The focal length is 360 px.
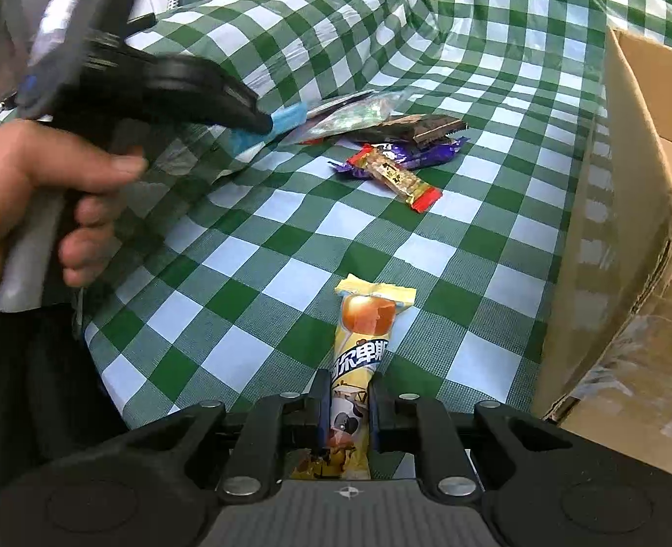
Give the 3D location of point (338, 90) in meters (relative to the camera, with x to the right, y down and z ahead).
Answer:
(0.002, -0.233, 0.428)

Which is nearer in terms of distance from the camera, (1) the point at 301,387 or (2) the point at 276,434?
(2) the point at 276,434

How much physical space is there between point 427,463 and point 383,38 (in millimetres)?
541

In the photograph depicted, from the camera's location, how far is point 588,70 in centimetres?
37.7

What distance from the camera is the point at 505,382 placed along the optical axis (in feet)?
0.524

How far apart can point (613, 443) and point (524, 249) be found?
145 millimetres

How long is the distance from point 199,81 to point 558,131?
349 mm

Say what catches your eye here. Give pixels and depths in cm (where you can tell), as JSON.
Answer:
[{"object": "purple wrapper", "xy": [421, 156], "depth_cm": 28.6}, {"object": "clear shiny bag", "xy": [353, 117]}, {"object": "yellow snack packet", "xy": [361, 342], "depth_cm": 14.0}, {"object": "dark chocolate packet", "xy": [421, 129], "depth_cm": 26.4}]

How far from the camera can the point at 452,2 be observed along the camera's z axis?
448mm

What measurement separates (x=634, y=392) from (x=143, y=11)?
123.0 cm

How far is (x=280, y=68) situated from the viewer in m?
0.342

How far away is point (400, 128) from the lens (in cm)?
27.8

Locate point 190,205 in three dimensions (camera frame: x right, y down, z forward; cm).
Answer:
(-12.4, -5.9, 29.5)

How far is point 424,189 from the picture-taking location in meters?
0.261

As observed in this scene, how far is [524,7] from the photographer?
1.266 feet

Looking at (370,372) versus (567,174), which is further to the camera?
(567,174)

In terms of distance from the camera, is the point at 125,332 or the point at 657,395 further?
the point at 125,332

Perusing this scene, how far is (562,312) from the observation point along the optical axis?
148mm
